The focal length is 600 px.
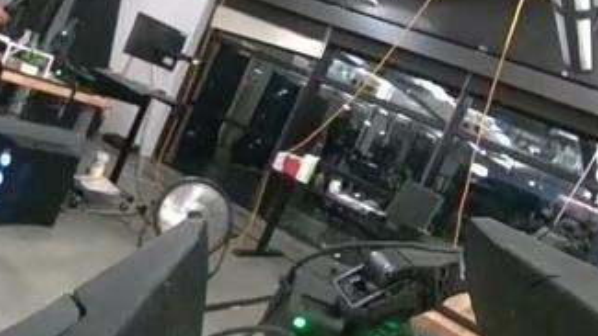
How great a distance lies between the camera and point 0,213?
11.463ft

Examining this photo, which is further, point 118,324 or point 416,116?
point 416,116

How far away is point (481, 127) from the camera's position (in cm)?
473.9

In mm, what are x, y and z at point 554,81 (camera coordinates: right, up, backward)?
(1958, 667, -4578)

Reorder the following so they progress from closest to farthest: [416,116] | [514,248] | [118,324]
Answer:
1. [118,324]
2. [514,248]
3. [416,116]

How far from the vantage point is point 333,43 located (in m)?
5.33

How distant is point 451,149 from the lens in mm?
4798

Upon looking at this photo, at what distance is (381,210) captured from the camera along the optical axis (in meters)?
4.72

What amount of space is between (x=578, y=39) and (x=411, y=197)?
1.75m

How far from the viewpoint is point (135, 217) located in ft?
15.53

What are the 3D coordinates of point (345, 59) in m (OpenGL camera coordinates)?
(0.403, 0.966, -5.269)

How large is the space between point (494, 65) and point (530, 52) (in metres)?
0.29

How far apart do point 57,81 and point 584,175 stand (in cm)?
368.7

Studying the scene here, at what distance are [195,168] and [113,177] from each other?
852mm

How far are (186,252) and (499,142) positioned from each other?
4.85 m

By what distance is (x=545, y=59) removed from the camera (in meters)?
4.63

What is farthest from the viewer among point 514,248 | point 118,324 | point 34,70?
point 34,70

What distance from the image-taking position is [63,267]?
130.47 inches

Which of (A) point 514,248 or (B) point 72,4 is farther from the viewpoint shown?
(B) point 72,4

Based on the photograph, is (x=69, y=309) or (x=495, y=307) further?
(x=495, y=307)

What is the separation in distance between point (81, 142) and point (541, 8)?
360.8cm

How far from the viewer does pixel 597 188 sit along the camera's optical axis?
14.225 ft

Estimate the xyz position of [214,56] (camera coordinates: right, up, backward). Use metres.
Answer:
(-0.829, 1.098, -5.763)
